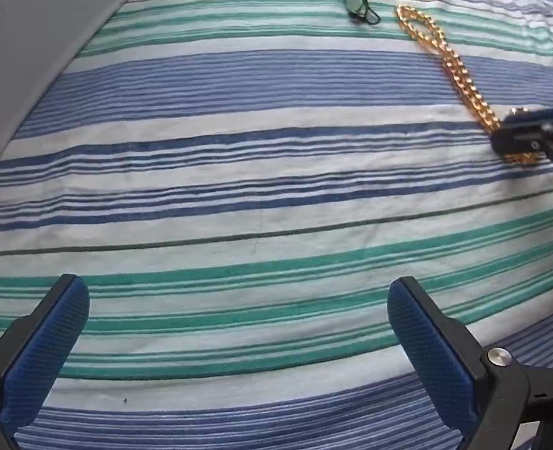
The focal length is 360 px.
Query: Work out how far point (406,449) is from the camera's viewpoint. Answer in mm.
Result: 135
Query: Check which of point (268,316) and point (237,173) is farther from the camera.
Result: point (237,173)
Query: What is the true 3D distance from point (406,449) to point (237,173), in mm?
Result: 158
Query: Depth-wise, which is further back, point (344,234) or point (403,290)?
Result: point (344,234)
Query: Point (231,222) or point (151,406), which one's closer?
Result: point (151,406)
